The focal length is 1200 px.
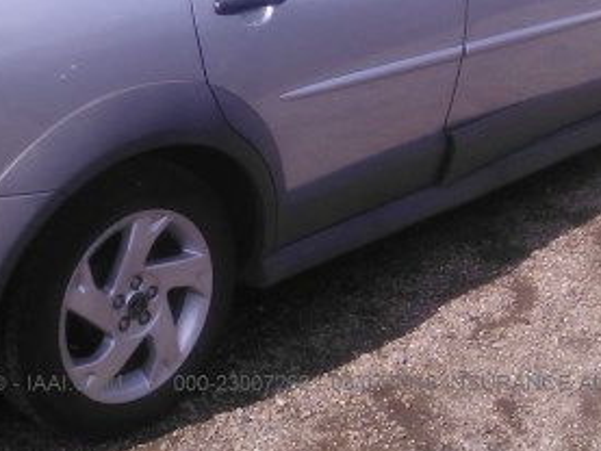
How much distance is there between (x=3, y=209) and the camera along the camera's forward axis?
247 cm

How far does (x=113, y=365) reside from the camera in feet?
9.57

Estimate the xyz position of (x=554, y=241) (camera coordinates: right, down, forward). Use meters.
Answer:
(0.84, 0.05, 4.17)

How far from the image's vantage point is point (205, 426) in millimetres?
3093

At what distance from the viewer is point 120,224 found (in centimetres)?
277

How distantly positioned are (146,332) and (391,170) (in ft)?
3.07

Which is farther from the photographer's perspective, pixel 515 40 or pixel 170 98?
pixel 515 40

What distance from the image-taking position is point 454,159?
12.2 feet

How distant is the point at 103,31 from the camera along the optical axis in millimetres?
2548

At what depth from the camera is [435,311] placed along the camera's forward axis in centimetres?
369

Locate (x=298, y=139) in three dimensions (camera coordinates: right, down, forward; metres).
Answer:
(-0.01, -0.22, 3.11)

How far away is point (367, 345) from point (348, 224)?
1.14 feet

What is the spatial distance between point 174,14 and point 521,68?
1.51 meters

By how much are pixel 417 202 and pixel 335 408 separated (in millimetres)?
772

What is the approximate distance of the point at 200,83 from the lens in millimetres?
2765

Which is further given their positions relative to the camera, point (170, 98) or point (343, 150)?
point (343, 150)

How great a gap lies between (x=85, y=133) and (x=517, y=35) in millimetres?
1695

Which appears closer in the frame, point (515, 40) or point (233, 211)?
point (233, 211)

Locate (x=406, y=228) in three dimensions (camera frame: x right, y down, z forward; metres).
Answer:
(0.34, 0.01, 3.93)

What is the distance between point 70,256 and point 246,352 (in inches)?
35.3

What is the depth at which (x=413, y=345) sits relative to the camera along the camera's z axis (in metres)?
3.50
